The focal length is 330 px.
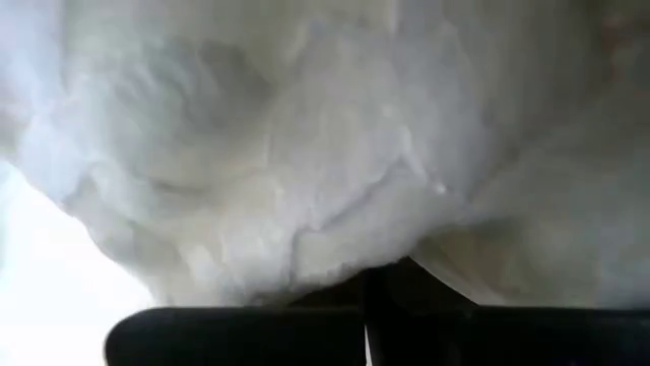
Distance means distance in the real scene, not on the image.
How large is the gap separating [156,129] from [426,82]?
0.347 feet

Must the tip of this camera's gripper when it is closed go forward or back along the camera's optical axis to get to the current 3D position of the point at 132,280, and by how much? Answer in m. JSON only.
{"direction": "forward", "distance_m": 0.031}

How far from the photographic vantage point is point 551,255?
0.379 feet

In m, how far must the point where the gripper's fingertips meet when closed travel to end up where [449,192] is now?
0.035

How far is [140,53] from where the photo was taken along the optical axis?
0.131m

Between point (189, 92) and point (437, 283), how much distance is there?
0.378ft

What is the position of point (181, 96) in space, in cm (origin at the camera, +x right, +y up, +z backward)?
(-5.9, 3.5, -13.0)

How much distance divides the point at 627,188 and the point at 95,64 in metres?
0.206

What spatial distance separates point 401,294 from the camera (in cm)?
6.3

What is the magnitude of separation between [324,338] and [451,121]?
98 mm

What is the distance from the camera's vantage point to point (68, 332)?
0.451ft

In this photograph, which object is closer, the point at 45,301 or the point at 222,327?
the point at 222,327

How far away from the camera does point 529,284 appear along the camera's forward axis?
11.6 cm

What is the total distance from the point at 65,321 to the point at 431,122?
0.560ft

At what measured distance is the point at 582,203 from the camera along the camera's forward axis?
11.3cm

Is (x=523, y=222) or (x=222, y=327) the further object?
(x=523, y=222)

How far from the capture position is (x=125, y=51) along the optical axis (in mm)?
132

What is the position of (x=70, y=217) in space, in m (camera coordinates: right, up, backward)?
(-0.122, -0.016, -0.153)

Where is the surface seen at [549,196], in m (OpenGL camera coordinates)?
(0.078, -0.004, -0.115)

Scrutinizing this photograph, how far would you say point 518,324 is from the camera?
34mm

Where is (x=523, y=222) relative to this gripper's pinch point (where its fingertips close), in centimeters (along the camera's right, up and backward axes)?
(5.9, 0.5, -0.7)

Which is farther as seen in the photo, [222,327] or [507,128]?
[507,128]

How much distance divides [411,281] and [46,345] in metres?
0.161

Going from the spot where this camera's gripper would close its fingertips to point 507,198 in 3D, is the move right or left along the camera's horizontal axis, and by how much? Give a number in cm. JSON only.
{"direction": "right", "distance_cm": 5.3}

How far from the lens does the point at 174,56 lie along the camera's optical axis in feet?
0.427
